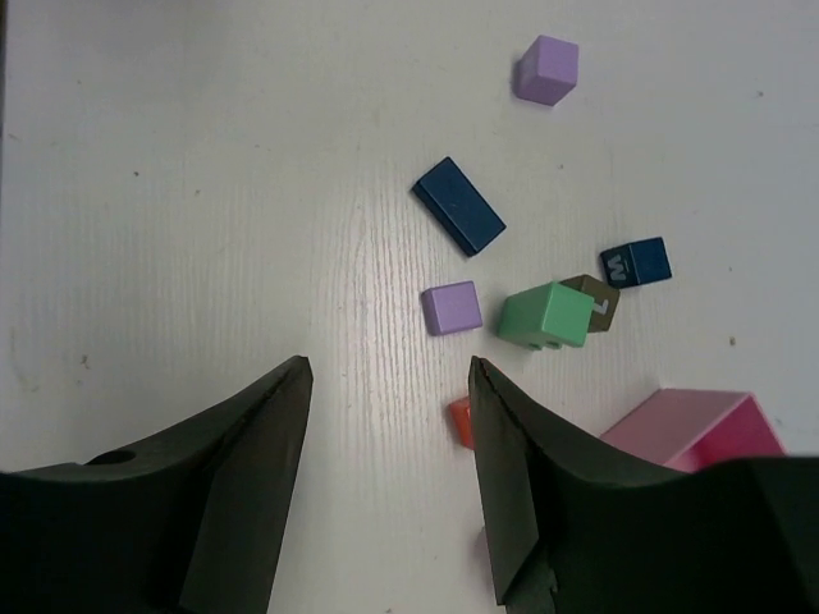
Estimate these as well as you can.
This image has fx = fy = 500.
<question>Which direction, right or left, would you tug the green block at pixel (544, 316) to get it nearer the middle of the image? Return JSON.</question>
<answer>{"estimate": "left"}</answer>
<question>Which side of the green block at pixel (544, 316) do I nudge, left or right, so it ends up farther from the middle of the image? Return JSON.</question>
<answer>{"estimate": "left"}</answer>
